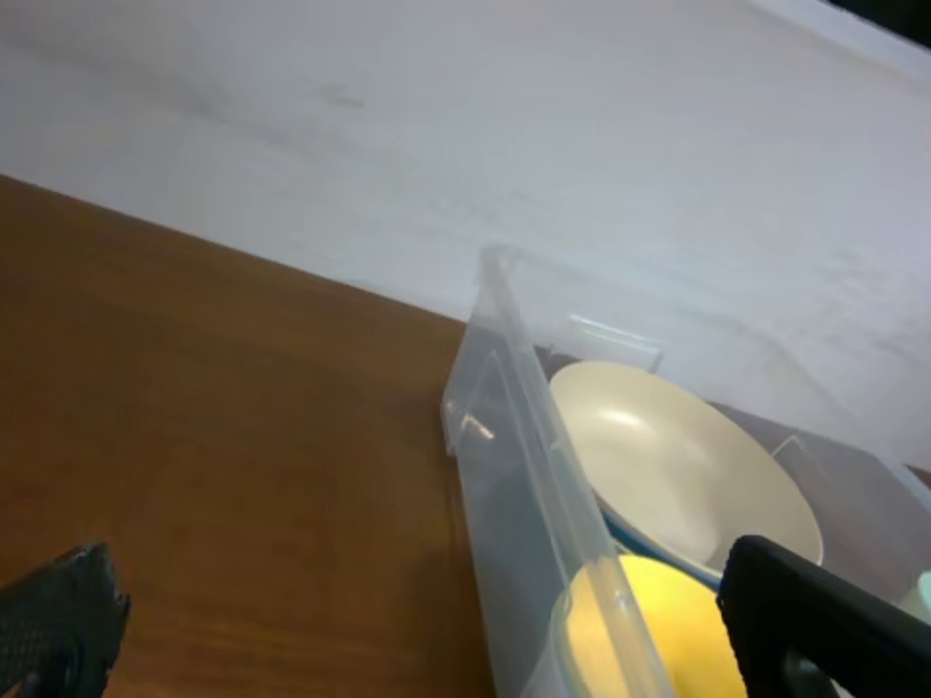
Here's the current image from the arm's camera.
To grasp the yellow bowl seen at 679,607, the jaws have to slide right.
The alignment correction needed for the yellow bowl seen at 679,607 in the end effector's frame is 13 centimeters to the right and 19 centimeters down.
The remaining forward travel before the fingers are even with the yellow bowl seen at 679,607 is 16 centimeters.
